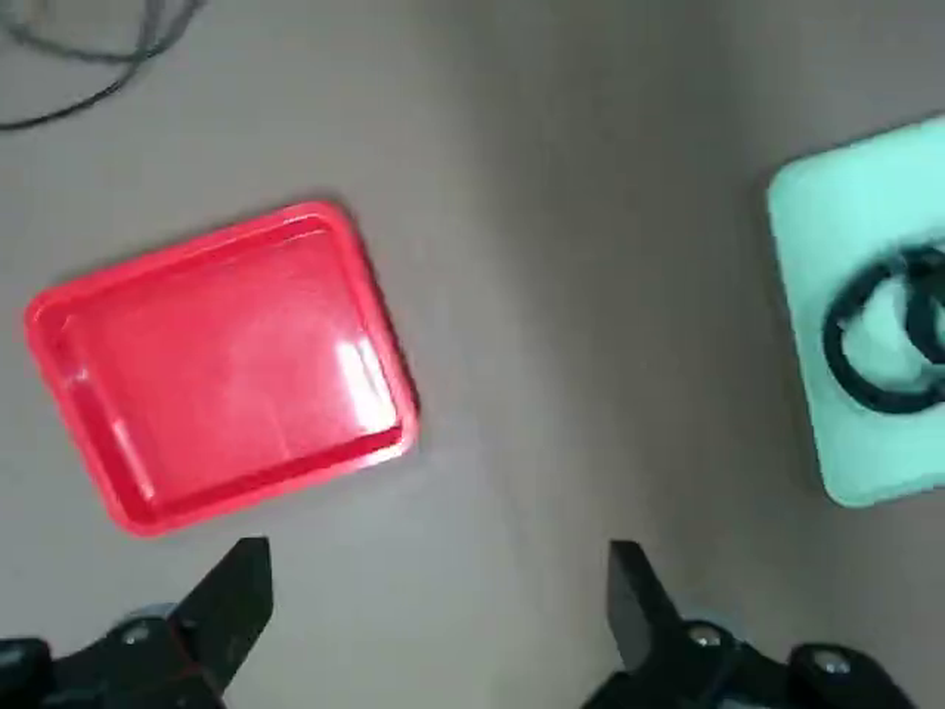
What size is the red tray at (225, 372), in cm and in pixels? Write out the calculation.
Physical span ≈ 33.3 cm
Edge pixels: (68, 426), (384, 316)
Apparent span = √((384 − 68)² + (426 − 316)²) = 335 px
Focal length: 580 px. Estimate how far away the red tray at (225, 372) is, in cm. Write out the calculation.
Distance = focal length × physical span / apparent span = 580 × 33.3 / 335 = 57.7 cm
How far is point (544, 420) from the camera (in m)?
0.60
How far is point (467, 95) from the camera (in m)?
0.55
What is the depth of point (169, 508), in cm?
59.5
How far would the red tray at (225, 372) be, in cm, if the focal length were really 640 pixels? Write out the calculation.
Distance = focal length × physical span / apparent span = 640 × 33.3 / 335 = 63.6 cm
